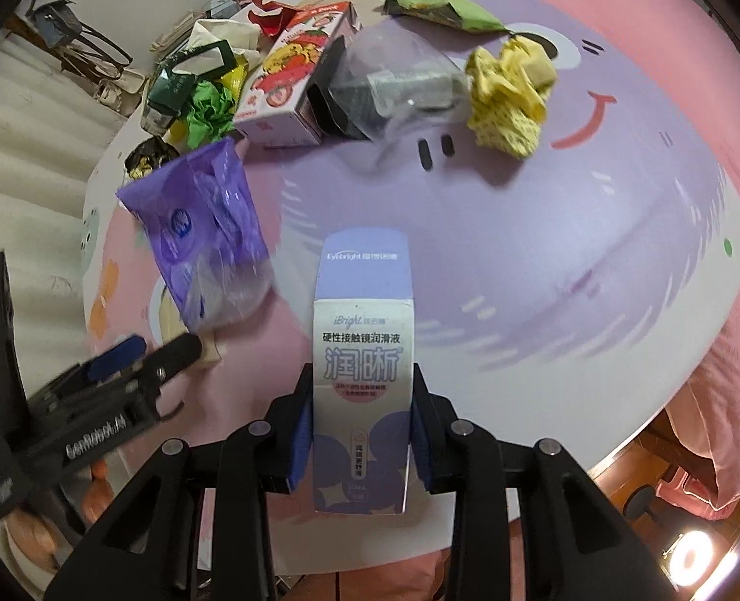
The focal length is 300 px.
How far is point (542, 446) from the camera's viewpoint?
0.213 ft

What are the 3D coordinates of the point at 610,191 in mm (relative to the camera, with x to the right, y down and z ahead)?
(135, -59, 116)

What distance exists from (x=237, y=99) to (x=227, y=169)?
0.105 metres

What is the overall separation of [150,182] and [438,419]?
0.697 feet

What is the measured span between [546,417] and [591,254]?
0.085 m

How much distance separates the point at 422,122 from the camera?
0.151 metres

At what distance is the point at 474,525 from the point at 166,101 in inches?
9.97

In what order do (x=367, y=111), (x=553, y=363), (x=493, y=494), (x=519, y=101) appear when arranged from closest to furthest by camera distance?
(x=493, y=494), (x=519, y=101), (x=553, y=363), (x=367, y=111)

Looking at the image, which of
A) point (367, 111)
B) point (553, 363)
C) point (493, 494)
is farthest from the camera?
point (367, 111)

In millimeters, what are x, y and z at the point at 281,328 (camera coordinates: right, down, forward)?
(-51, 16, 165)

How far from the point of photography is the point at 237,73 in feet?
0.603

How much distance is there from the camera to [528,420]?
123 mm

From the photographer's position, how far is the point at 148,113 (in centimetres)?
14.6

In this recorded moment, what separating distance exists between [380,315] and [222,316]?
0.105m

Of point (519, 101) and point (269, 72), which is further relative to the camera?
point (269, 72)

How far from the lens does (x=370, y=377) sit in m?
0.098

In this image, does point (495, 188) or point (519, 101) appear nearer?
point (519, 101)

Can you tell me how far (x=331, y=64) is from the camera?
0.465ft

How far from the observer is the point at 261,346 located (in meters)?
0.169

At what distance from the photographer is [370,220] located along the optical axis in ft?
0.509

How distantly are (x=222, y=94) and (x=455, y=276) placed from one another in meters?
0.216

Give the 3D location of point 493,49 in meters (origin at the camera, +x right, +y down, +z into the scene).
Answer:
(0.090, -0.179, 0.141)

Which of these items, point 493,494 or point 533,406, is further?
point 533,406
